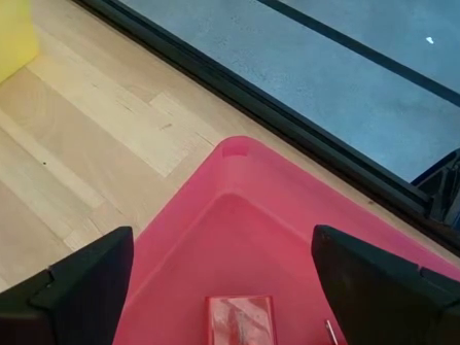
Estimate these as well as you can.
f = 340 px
[INFO] Up/down to aim the gripper at the metal prong located at [328, 325] (camera frame): down
[INFO] Up/down to aim the gripper at the red tray located at [223, 242] (camera frame): down
[INFO] the red tray located at [223, 242] ahead of fingertips along the gripper's axis: 0.136 metres
[INFO] the metal prong located at [328, 325] along-axis distance ahead of gripper: 0.092 metres
